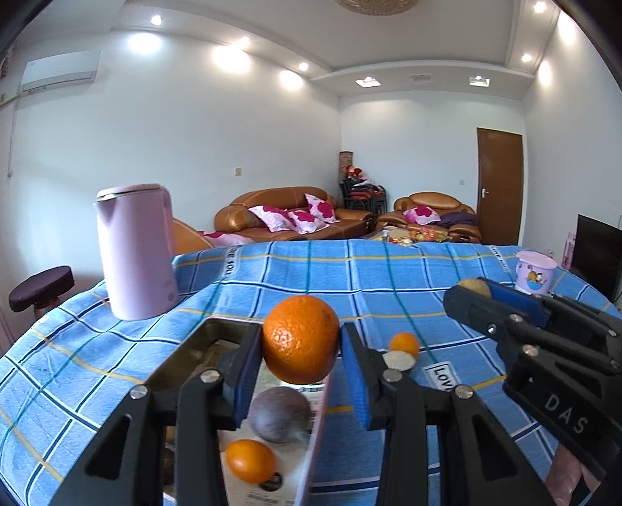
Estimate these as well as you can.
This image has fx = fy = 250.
Query: Would you say point <240, 409> lies more than 0.41 feet from where the camera is? True or false?
Result: False.
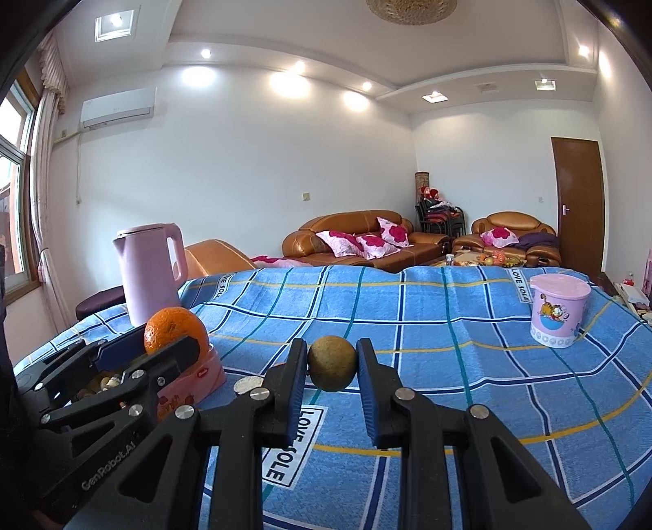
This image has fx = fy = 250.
Query: Would you say point <133, 151> lies more than 10 feet from where the camera is? True or false?
Result: False.
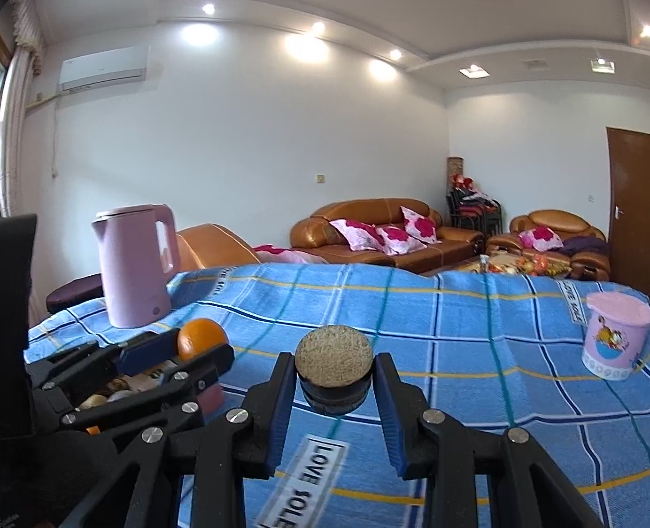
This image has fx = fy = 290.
Query: Would you say point <398, 333> lies more than 2 feet from where the camera is? True or false?
Result: False.
